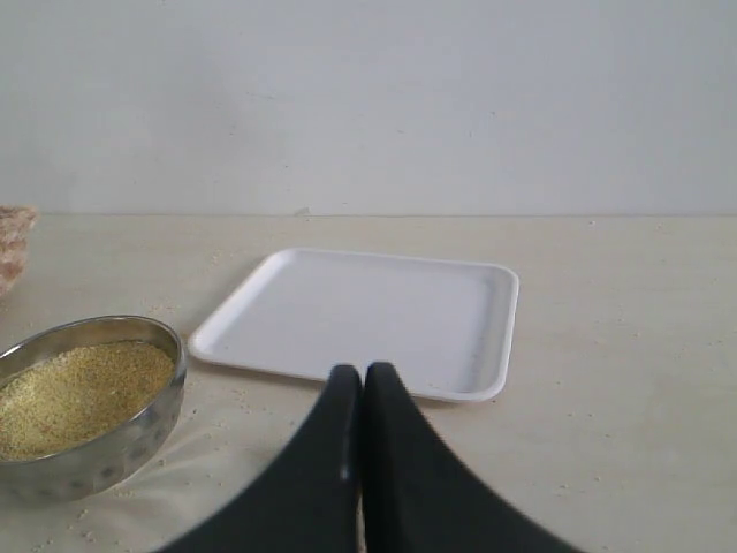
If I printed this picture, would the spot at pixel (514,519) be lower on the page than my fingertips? Yes.
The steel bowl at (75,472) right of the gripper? No.
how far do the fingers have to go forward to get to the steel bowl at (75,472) About 15.3 centimetres.
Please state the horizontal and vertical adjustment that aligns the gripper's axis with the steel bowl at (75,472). Left 15.7 centimetres, then down 15.1 centimetres.
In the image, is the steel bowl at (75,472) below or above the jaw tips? Below.
